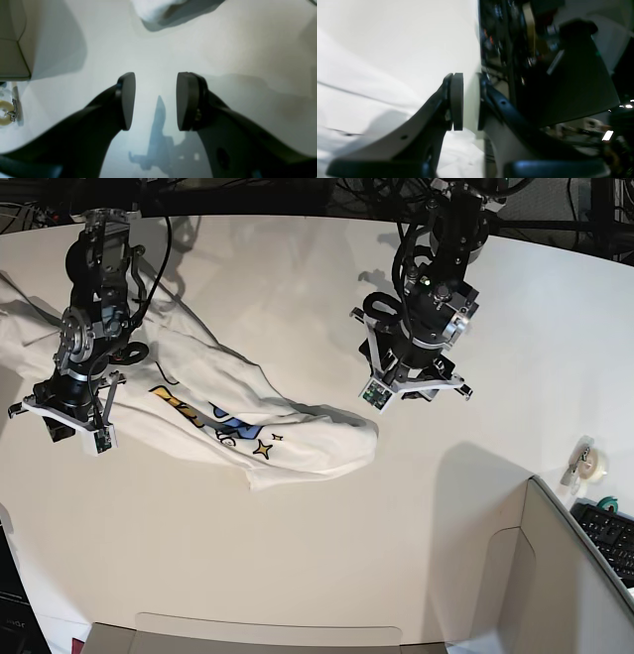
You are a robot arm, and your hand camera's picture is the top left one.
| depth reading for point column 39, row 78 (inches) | 12.2 |
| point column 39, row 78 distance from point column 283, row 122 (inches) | 17.8 |
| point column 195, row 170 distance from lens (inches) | 6.9 |
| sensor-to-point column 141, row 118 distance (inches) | 8.2 |
